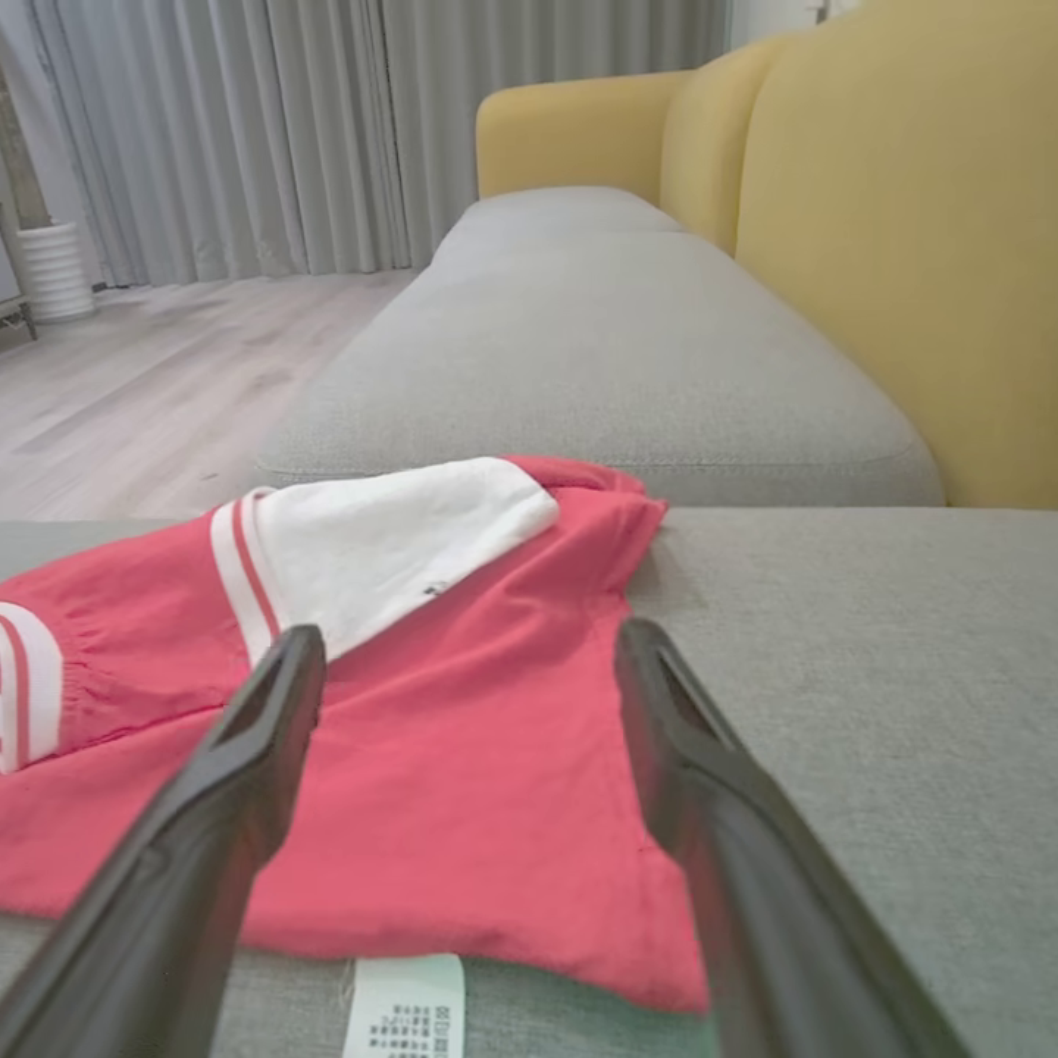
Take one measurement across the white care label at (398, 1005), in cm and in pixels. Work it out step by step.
True span ~ 2.5 cm
Endpoints: (351, 1005), (463, 1005)
Apparent span = 463 - 351 = 112 px
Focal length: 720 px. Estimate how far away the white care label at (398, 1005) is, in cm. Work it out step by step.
Depth = focal length * true span / apparent span = 720 * 2.5 / 112 = 16.1 cm
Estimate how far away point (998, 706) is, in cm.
22.7
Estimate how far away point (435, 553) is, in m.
0.27
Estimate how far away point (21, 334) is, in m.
2.90
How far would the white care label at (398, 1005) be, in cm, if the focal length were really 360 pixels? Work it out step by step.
Depth = focal length * true span / apparent span = 360 * 2.5 / 112 = 8.0 cm
